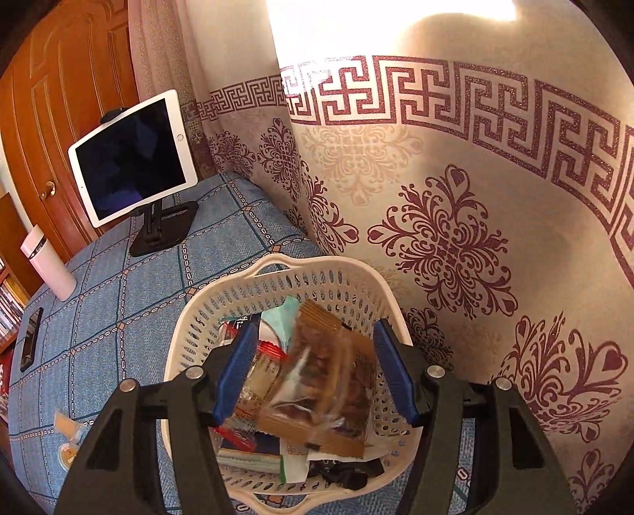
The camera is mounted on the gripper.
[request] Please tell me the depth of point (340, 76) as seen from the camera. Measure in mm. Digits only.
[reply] 120
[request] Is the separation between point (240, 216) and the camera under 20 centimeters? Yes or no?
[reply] no
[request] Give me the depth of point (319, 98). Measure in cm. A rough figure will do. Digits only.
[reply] 14
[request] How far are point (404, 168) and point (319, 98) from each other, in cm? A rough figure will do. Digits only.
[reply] 8
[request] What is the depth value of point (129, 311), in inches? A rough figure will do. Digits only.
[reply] 11
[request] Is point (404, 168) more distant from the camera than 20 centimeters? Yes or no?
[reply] no
